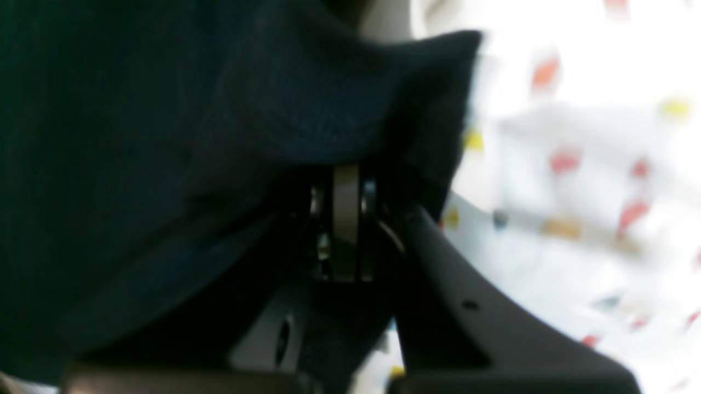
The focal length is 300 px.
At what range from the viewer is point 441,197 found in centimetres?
10.1

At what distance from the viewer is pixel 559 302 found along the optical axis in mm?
104

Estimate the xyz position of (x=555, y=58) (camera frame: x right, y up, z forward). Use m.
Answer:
(0.057, 0.038, 0.082)

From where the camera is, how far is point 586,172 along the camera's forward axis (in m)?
0.09

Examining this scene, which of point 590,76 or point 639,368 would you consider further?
point 639,368

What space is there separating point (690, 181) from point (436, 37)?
0.264 ft

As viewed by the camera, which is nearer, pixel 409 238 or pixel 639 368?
pixel 409 238

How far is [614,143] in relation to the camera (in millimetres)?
84

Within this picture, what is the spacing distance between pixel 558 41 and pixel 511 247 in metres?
0.06

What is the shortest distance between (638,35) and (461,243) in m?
0.07

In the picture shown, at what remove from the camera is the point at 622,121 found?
8.1cm

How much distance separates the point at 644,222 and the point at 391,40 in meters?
0.09

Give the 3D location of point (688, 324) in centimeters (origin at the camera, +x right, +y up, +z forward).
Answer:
(10.6, -4.0, 9.1)

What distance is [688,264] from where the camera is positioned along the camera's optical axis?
8.6 cm

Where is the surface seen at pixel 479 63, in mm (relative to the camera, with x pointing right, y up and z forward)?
(39, 40, 90)

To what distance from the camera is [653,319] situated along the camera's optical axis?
0.10 metres

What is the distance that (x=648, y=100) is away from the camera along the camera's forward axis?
3.07 inches

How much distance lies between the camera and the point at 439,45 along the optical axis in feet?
0.29

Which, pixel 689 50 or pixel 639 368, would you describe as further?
pixel 639 368

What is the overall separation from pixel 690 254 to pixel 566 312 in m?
0.04
